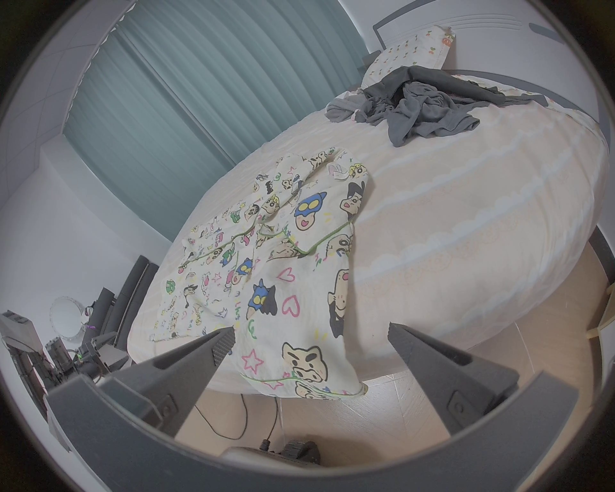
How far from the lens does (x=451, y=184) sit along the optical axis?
149 millimetres

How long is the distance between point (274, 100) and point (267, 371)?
1756 mm

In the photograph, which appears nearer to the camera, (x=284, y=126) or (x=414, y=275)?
(x=414, y=275)

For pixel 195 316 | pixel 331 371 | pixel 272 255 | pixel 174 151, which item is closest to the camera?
pixel 331 371

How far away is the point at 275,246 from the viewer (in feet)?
0.747

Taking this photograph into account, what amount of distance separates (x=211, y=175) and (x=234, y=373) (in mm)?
1916

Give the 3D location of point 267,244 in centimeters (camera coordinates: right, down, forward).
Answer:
(-5.9, -0.3, 24.4)

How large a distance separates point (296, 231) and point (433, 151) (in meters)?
0.245

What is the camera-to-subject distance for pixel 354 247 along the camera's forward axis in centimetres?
17.6

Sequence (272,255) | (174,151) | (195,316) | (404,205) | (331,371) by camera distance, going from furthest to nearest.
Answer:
(174,151), (195,316), (272,255), (404,205), (331,371)

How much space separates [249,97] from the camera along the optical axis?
110.6cm

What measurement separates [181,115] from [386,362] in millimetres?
2061

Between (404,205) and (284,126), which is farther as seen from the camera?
(284,126)

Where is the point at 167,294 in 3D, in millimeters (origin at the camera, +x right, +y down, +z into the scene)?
(-431, 148, 408)

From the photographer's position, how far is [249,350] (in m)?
0.162

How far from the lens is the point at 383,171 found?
22.6 centimetres

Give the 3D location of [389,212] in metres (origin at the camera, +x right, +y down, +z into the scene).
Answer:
(0.095, -0.039, 0.177)

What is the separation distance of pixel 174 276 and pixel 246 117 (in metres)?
1.508

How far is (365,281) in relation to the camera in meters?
0.146

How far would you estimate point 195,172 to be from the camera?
1.502 metres

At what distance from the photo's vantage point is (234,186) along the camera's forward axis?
2.367 ft

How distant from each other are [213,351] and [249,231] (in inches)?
11.06

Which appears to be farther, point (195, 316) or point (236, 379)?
point (195, 316)
